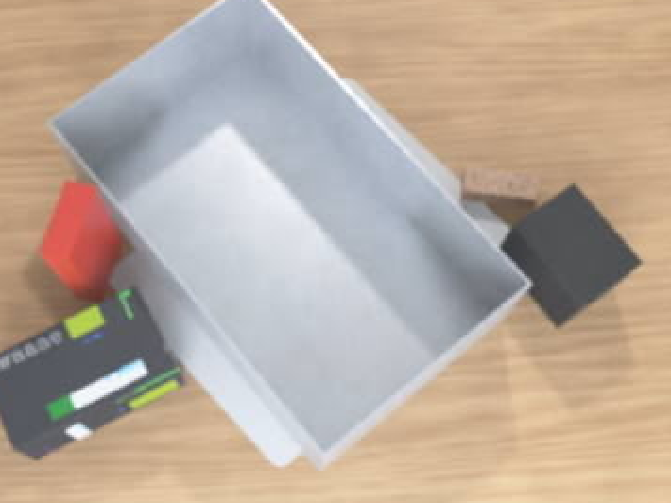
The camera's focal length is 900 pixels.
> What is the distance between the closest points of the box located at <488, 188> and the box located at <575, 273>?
1.5 cm.
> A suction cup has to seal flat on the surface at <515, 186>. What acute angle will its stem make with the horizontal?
89°.
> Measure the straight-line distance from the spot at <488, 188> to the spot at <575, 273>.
12.6 cm.
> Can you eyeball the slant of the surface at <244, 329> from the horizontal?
0°.
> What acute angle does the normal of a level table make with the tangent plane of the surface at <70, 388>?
90°.
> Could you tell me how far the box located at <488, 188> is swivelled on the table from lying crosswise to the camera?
7°.
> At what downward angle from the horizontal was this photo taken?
70°.
